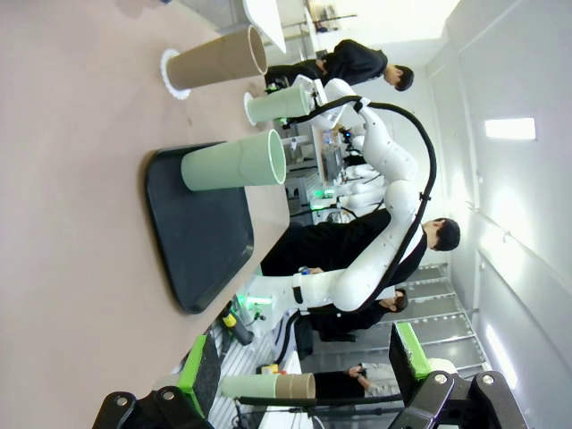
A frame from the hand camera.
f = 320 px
How far into the scene is the tray seen at x=197, y=231, counting from the camera? Answer: roughly 0.55 m
How far into the scene is the point at x=300, y=213, counting from the camera? Answer: roughly 2.42 m
How far into the scene is the point at x=248, y=390, counting from the camera? Answer: roughly 0.79 m
How far into the scene is the point at x=478, y=88, counting from the camera? Answer: roughly 3.00 m
How far into the scene is the point at x=408, y=374, counting from the camera? Answer: roughly 0.10 m
How far into the scene is the point at x=269, y=237, counting from the camera? Answer: roughly 0.92 m
Give me the depth of the point at x=450, y=189. Answer: roughly 4.46 m
I want to know how far the point at x=542, y=56 is from the camera. Answer: roughly 1.71 m
